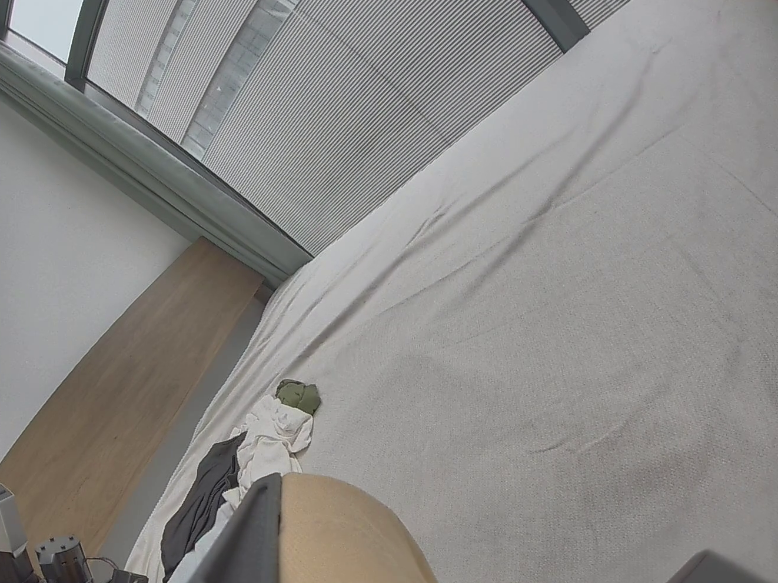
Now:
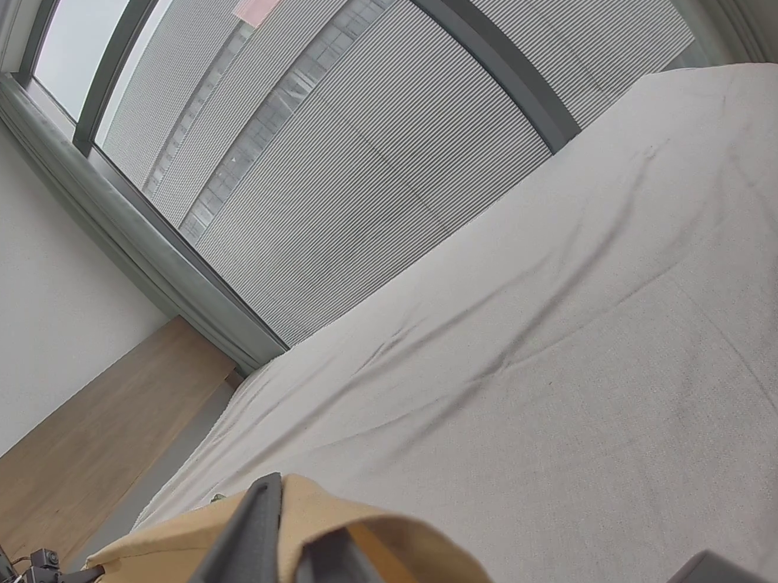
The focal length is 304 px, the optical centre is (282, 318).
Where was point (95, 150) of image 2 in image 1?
[90, 85]
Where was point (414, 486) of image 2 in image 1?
[496, 306]
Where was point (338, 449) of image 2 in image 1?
[407, 305]
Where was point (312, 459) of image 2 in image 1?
[382, 320]
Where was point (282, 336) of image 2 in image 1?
[305, 246]
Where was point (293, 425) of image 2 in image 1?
[348, 304]
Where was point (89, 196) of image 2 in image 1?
[93, 130]
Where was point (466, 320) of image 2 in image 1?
[507, 184]
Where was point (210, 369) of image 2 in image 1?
[240, 285]
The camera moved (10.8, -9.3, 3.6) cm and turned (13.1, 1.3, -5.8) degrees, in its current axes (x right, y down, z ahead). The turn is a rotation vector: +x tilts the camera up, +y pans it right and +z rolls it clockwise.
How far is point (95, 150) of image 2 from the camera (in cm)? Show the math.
In image 1: (90, 85)
Lens distortion: too large to triangulate
Depth: about 141.0 cm
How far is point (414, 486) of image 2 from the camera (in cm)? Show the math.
In image 1: (496, 306)
Lens distortion: too large to triangulate
Depth: about 28.3 cm
